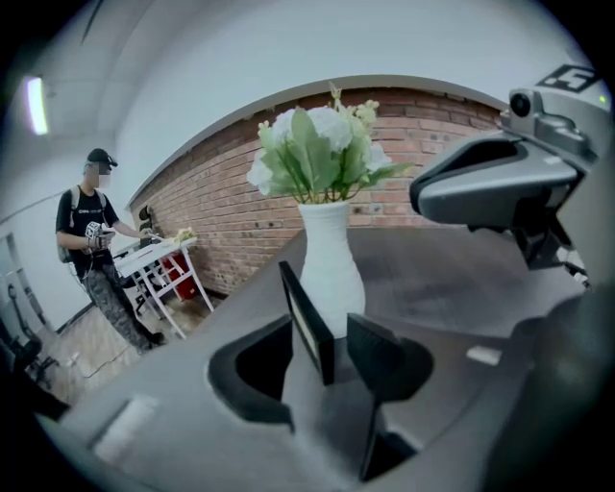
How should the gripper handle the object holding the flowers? Grip it gently around its body and keep it upright so it doesn't tip over or get damaged.
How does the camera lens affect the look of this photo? It gives a wide, fisheye-like view, with curved lines and dark corners.
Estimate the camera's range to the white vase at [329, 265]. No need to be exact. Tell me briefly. Relative to the camera, the white vase at [329, 265] sits at a depth of 168 mm.
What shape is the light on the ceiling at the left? It is a long, narrow strip.
